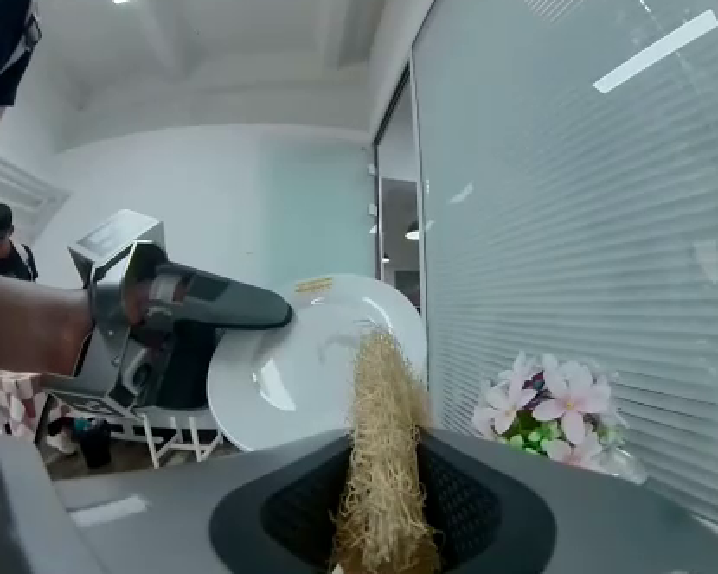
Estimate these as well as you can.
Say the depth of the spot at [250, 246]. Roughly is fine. about 1.9 m
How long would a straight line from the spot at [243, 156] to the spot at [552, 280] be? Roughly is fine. about 2.2 m
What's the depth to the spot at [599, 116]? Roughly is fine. about 0.3 m
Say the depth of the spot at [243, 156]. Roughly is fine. about 1.9 m
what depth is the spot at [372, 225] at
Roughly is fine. about 2.0 m
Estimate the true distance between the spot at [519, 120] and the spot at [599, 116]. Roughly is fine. about 0.2 m
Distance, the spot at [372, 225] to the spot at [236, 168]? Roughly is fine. about 1.2 m
